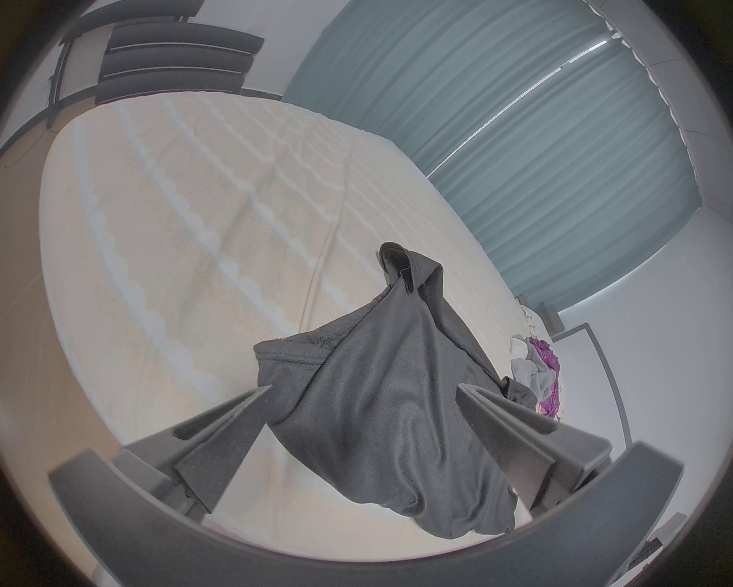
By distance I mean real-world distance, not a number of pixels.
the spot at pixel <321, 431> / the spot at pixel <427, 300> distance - 242 millimeters
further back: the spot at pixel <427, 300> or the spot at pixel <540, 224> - the spot at pixel <540, 224>
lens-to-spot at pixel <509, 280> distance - 1517 millimeters
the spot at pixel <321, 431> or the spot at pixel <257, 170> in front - the spot at pixel <321, 431>
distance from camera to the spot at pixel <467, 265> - 637 millimeters
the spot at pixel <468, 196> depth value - 1303 millimeters
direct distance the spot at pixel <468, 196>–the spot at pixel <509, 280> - 823 millimeters
